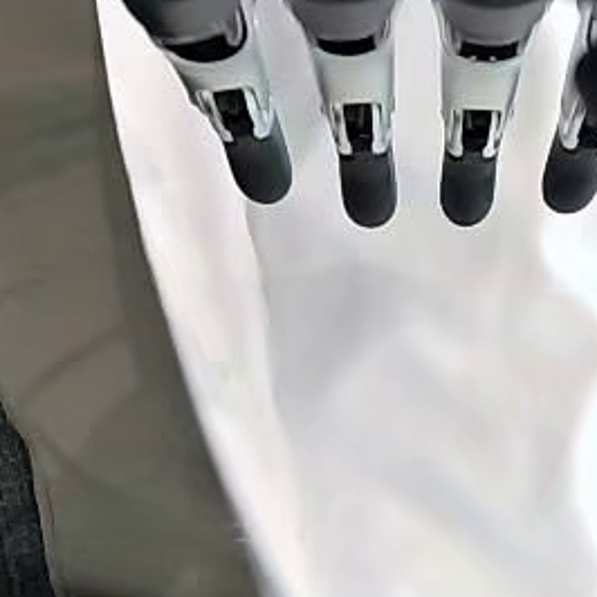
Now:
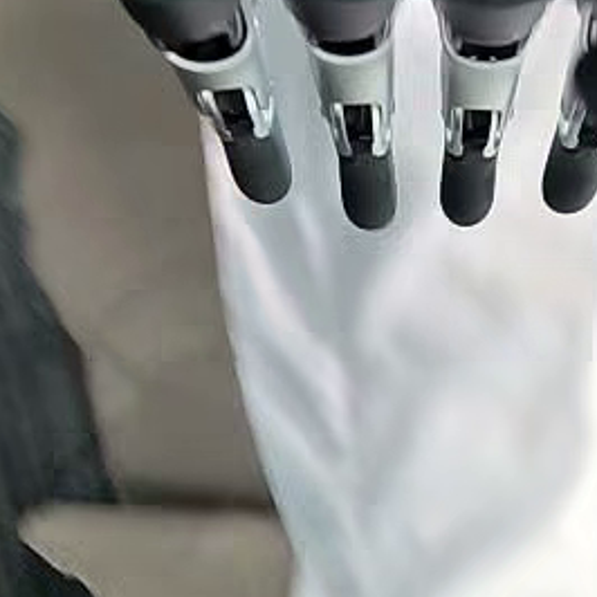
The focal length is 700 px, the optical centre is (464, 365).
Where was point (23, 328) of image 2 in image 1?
out of view
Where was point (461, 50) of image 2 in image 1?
on the gripper
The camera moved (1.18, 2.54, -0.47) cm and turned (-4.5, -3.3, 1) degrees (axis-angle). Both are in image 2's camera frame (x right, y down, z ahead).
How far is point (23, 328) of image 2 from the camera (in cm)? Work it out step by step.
In image 1: out of view, so can't triangulate
Estimated depth ≈ 62.4 cm
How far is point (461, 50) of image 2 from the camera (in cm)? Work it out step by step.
In image 1: it moves with the camera, so can't triangulate
Estimated depth ≈ 13.0 cm
